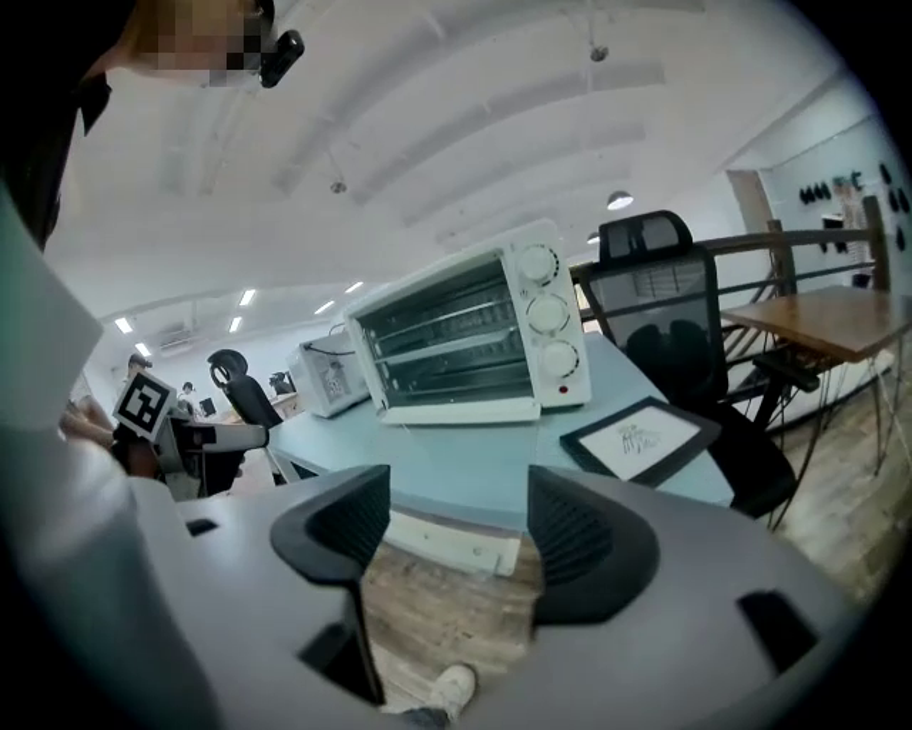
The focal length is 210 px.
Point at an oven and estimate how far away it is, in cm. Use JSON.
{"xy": [470, 335], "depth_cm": 33.9}
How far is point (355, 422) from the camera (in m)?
0.52
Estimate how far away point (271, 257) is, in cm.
216.3
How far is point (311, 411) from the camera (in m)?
0.65
